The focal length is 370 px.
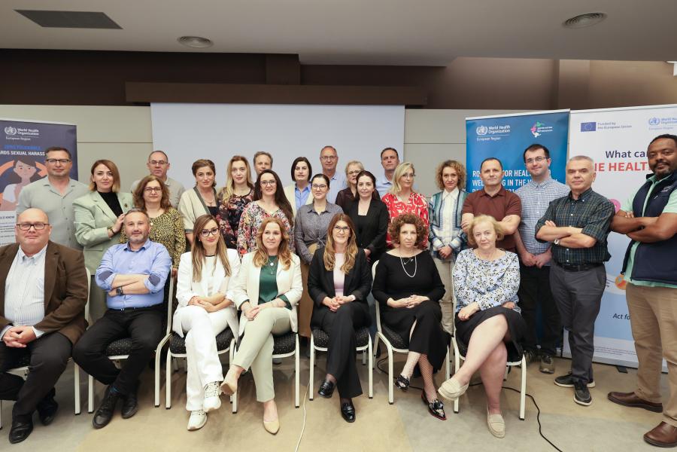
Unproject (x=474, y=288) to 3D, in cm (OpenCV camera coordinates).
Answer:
(102, 47, 274)

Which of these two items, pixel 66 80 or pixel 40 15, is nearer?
pixel 40 15

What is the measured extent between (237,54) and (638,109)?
5238 mm

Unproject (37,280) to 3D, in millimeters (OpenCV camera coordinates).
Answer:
(-2076, 377, 2533)

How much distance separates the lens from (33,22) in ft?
14.1

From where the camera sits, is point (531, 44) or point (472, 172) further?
point (531, 44)

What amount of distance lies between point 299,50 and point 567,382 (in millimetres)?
5027

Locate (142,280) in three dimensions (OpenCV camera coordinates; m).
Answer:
(-1.46, 0.41, 2.73)

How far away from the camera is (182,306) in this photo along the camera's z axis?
2750 mm

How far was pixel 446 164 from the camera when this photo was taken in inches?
139

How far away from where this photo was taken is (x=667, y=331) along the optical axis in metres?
2.35

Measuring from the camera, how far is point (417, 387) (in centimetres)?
295

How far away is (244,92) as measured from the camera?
5320 millimetres

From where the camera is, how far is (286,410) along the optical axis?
2.64 meters

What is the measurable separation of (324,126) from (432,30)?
1.91 meters

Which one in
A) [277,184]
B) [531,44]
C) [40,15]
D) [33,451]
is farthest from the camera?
[531,44]

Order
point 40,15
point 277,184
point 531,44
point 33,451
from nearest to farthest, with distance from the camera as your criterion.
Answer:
point 33,451 < point 277,184 < point 40,15 < point 531,44

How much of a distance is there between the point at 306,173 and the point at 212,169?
90 cm

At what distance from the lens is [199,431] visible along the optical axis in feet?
7.89

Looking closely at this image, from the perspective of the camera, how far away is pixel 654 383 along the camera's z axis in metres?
2.65

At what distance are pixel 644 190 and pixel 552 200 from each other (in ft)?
2.03

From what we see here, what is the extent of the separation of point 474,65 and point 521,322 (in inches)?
203

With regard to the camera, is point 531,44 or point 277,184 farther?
point 531,44
